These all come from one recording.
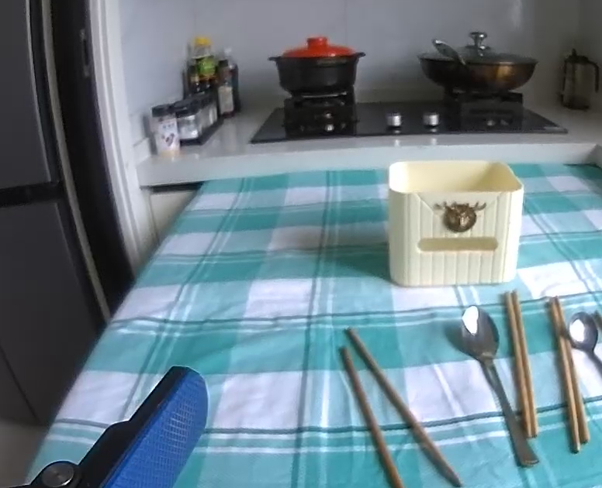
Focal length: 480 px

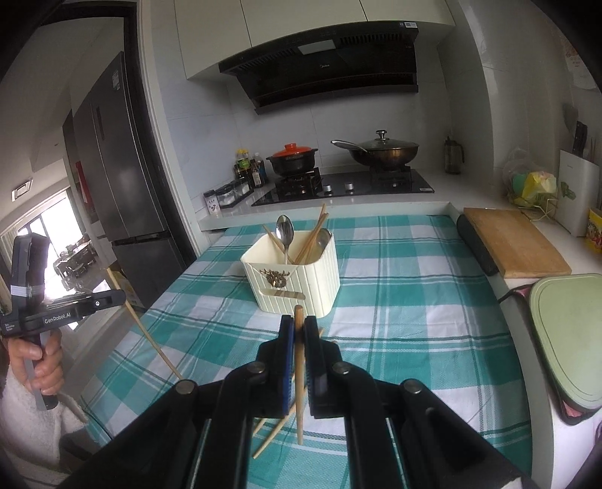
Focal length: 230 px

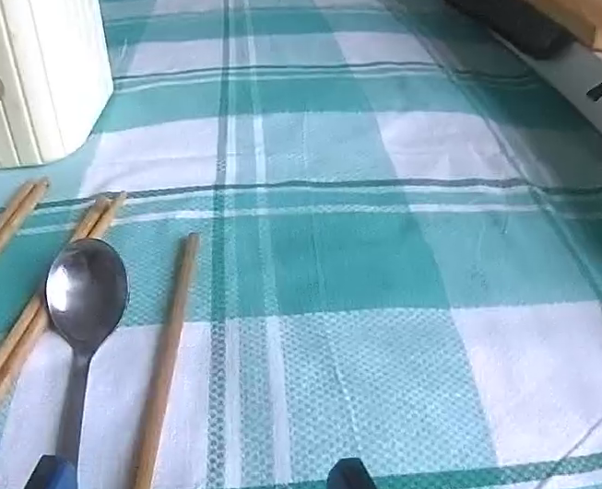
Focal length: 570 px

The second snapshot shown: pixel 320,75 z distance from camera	85.7 cm
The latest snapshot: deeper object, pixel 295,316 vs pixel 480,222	pixel 480,222
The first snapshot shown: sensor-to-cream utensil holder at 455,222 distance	53.4 cm
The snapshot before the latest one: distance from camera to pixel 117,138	79.6 cm
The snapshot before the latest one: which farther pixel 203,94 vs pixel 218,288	pixel 203,94
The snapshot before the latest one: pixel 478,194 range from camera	64.4 cm
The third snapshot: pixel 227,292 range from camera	24.1 cm
